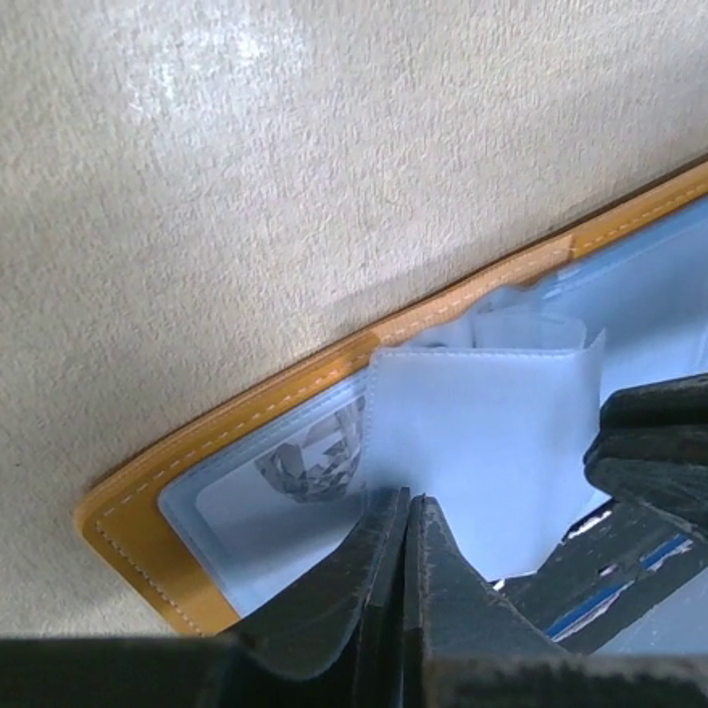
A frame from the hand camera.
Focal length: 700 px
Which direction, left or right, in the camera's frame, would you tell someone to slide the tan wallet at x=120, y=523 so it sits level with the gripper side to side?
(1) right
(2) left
(1)
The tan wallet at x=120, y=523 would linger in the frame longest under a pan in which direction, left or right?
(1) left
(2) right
(1)
